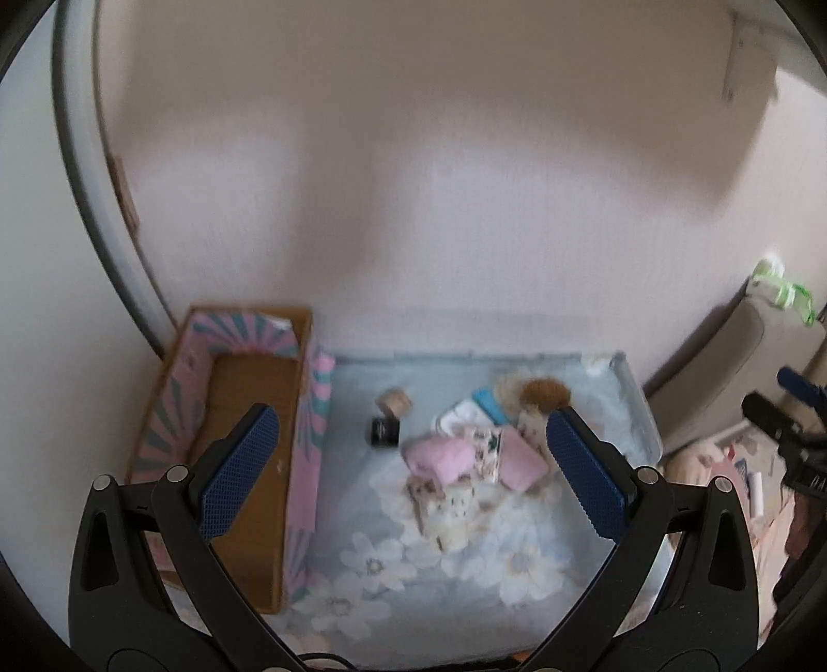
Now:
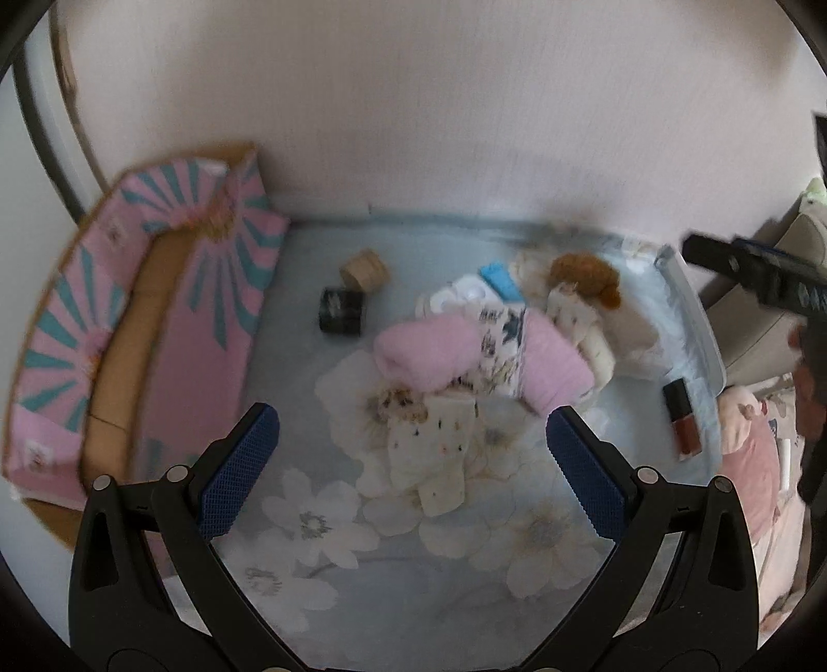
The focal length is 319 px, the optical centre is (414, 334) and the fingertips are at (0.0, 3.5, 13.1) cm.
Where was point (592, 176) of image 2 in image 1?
[556, 317]
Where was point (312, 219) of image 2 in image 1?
[352, 361]
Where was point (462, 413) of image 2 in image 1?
[465, 493]
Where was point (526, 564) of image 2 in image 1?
[511, 582]
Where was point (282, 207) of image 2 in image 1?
[330, 351]
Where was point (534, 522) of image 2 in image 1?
[514, 556]
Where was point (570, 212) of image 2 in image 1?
[539, 344]
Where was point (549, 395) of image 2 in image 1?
[519, 478]
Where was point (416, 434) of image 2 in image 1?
[438, 508]
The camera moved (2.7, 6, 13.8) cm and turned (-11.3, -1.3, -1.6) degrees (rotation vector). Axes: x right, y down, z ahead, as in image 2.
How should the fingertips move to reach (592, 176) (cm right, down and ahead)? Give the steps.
In image 1: (556, 317)
Lens distortion: too large to triangulate
Depth ≈ 23.7 cm
Right of the camera ≈ 16.7 cm
Down from the camera ≈ -14.9 cm
From the fingertips = (right, down, depth) - fingertips = (16.7, -14.9, 23.7) - (0.0, 3.5, 13.1) = (16.7, -18.4, 10.6) cm
Between the fingers? no
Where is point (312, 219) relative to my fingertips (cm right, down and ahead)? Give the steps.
In image 1: (352, 361)
Lens distortion: too large to triangulate
Depth ≈ 29.3 cm
Right of the camera ≈ -10.1 cm
Down from the camera ≈ -11.5 cm
From the fingertips = (right, down, depth) - fingertips = (-10.1, -11.5, 29.3) - (0.0, 3.5, 13.1) = (-10.1, -15.0, 16.2) cm
Between the fingers? no
